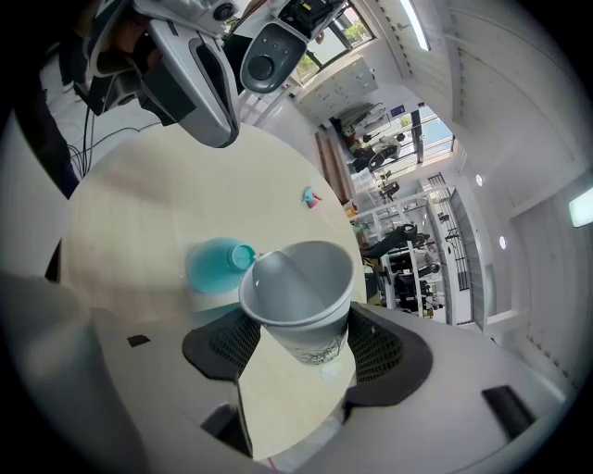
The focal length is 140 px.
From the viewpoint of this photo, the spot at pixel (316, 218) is 49 centimeters away.
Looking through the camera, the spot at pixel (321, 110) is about 271 centimeters away.
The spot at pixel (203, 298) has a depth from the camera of 18 centimeters.
